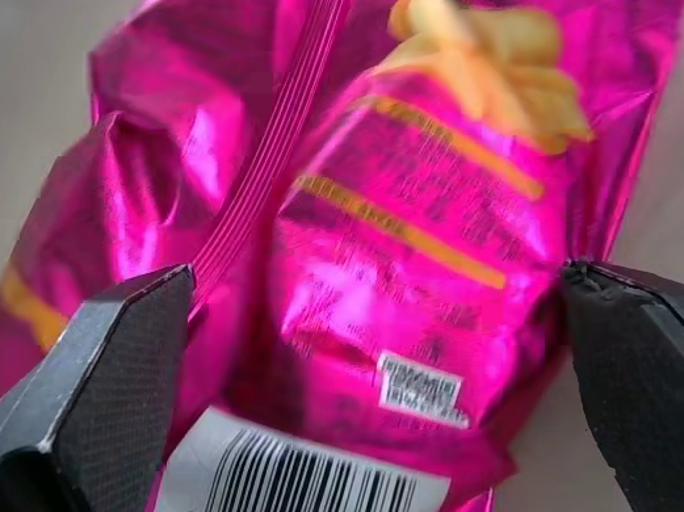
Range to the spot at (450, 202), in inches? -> The spot at (450, 202) sits about 3.9 in away.
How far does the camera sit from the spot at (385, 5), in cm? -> 11.5 cm.
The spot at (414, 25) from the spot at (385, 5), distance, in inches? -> 0.4 in or so.
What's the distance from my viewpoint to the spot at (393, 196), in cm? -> Estimated at 10.0 cm.
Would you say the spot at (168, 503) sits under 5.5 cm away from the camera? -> nope
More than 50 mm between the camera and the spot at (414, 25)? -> yep
